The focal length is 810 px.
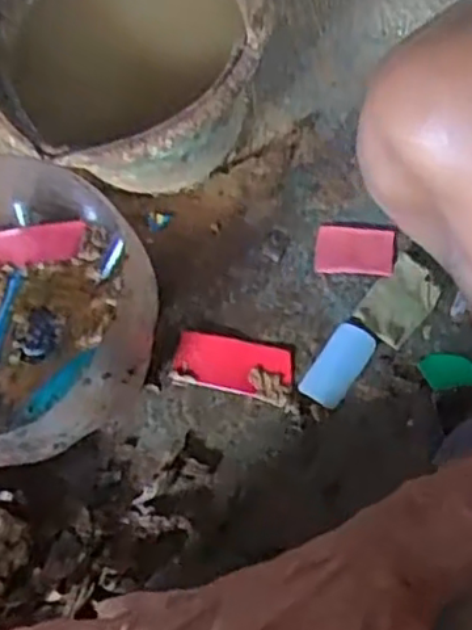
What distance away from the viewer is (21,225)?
0.786 meters

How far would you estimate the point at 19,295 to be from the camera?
76.5cm

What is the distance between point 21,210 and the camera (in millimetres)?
775

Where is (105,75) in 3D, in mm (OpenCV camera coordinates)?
(-122, -228, 803)

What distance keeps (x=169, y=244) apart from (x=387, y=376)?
0.241 metres

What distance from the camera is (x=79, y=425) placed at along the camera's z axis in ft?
2.093

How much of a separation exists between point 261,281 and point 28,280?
0.213 metres

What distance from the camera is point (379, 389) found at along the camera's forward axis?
704 mm

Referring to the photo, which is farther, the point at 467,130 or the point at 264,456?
the point at 264,456

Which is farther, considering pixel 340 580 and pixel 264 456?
pixel 264 456

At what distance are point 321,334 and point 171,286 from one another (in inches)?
5.77

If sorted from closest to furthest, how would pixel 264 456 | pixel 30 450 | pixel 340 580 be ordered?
pixel 340 580 → pixel 30 450 → pixel 264 456

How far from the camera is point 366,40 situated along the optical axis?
0.841 meters

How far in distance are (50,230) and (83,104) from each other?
12.9 cm

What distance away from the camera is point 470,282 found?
1.319ft

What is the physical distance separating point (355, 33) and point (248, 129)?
163 mm

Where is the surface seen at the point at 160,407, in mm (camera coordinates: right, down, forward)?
(-66, 83, 736)

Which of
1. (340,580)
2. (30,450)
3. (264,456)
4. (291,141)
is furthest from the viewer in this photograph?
(291,141)

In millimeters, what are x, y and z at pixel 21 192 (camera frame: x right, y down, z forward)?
(-189, -109, 755)

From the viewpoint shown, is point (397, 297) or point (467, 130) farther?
point (397, 297)

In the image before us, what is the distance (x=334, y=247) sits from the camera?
75.0cm

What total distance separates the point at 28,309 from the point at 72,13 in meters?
0.273

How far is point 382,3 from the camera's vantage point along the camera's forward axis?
0.847 metres
